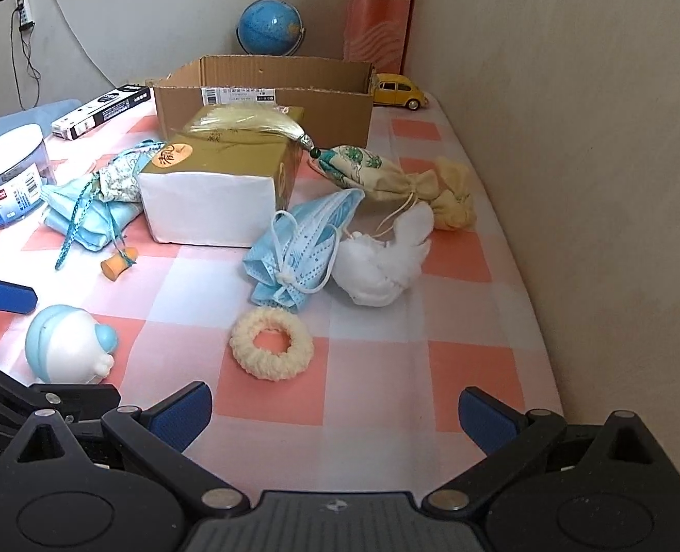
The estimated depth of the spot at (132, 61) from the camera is 1.149m.
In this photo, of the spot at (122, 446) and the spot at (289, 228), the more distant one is the spot at (289, 228).
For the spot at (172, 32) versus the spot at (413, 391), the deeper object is the spot at (172, 32).
